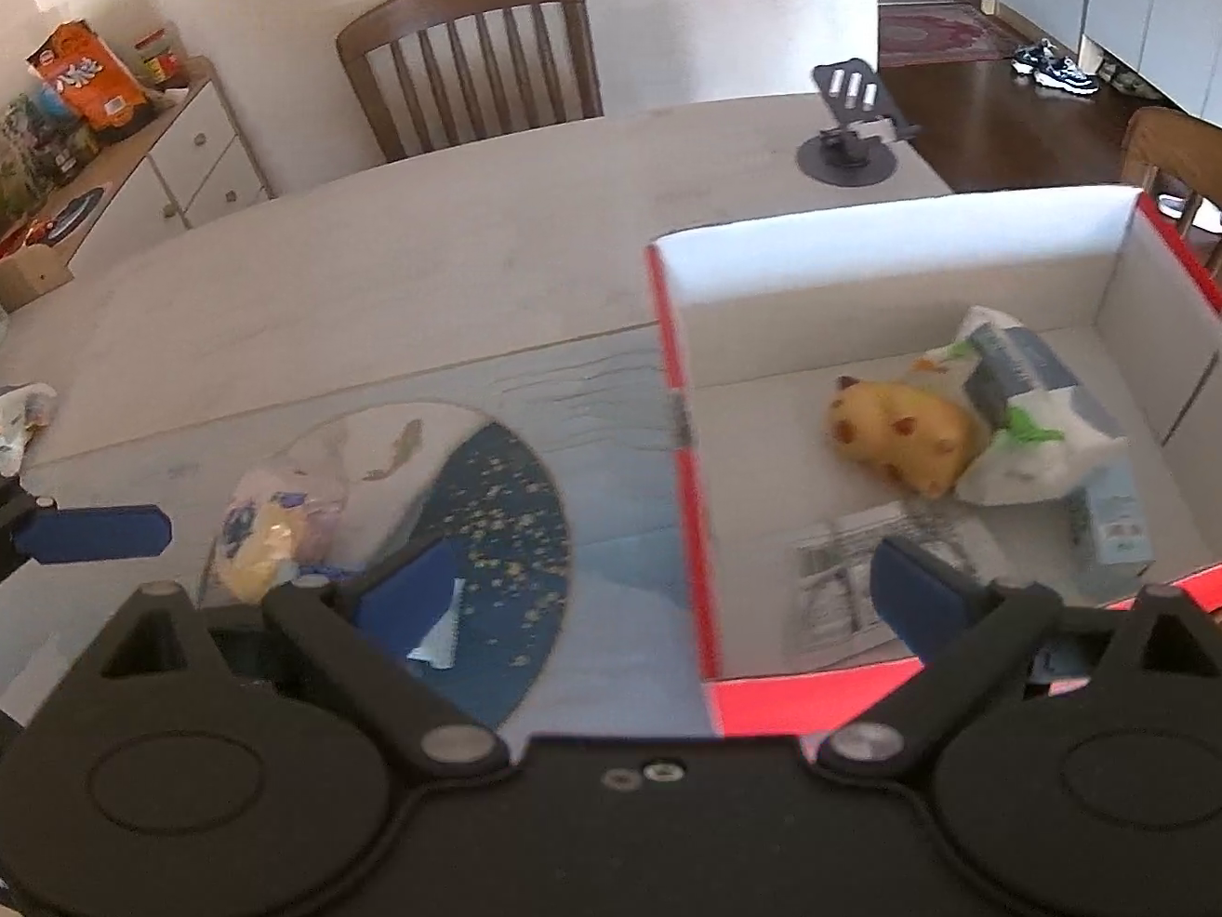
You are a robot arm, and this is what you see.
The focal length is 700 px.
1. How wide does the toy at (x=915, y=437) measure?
About 1.8 in
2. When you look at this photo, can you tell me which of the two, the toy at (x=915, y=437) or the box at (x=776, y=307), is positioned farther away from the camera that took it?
The box
